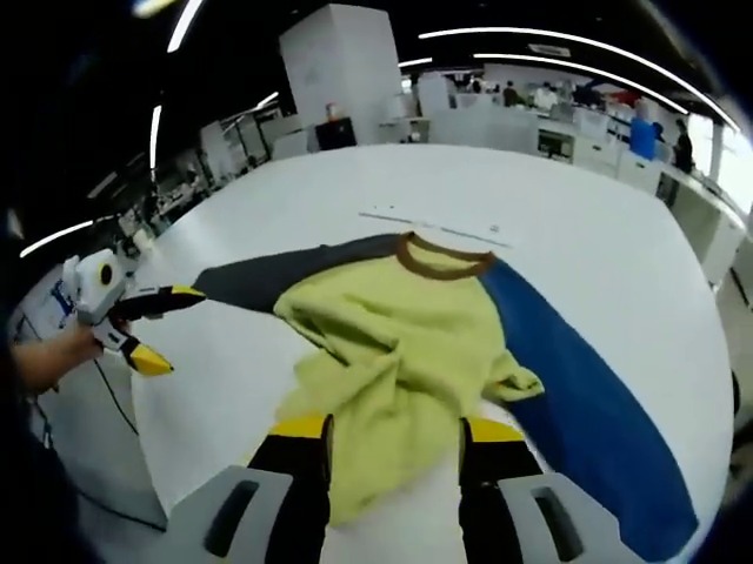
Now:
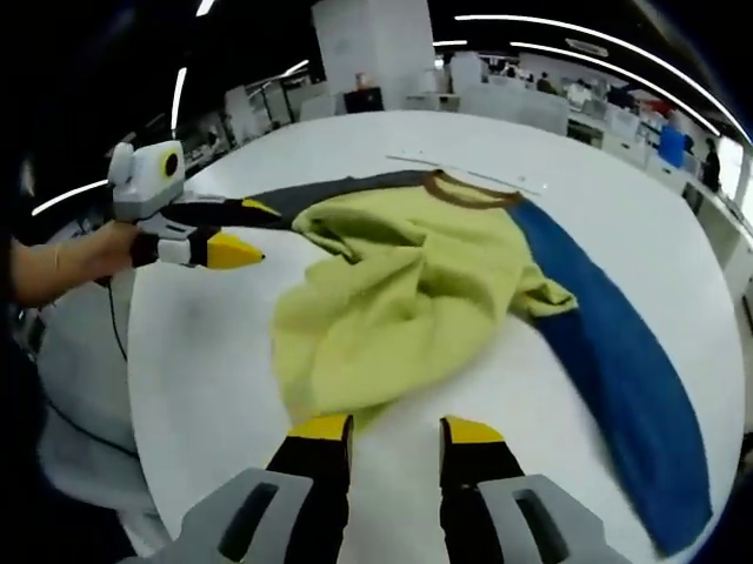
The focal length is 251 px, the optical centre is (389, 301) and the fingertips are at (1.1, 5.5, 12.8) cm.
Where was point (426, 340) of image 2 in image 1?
[406, 437]
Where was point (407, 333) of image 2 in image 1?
[389, 433]
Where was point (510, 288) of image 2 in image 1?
[478, 387]
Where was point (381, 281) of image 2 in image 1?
[363, 388]
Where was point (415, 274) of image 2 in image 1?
[392, 378]
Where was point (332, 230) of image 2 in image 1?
[313, 322]
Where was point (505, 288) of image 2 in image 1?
[473, 389]
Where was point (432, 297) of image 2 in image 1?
[409, 392]
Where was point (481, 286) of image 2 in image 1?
[451, 389]
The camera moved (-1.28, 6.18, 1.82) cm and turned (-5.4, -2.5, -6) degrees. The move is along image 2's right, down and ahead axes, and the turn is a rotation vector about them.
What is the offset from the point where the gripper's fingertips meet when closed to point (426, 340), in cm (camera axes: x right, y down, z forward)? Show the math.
Same point in image 1: (406, 437)
Lens distortion: too large to triangulate
Depth by eye ≈ 14.2 cm
Right of the camera = (x - centre x) · depth / focal length = (426 - 389) · 14.2 / 251 = 2.1 cm
Down from the camera = (y - centre y) · depth / focal length = (340 - 301) · 14.2 / 251 = 2.2 cm
From the fingertips = (right, down, depth) - fingertips = (2.1, 2.2, 14.2) - (1.1, 5.5, 12.8) = (1.0, -3.3, 1.4) cm
Between the fingers? no
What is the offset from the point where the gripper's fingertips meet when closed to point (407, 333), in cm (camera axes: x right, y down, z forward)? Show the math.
Same point in image 1: (389, 433)
Lens distortion: too large to triangulate
Depth by eye ≈ 14.9 cm
Right of the camera = (x - centre x) · depth / focal length = (407 - 389) · 14.9 / 251 = 1.1 cm
Down from the camera = (y - centre y) · depth / focal length = (333 - 301) · 14.9 / 251 = 1.9 cm
From the fingertips = (right, down, depth) - fingertips = (1.1, 1.9, 14.9) - (1.1, 5.5, 12.8) = (0.0, -3.6, 2.1) cm
Between the fingers? no
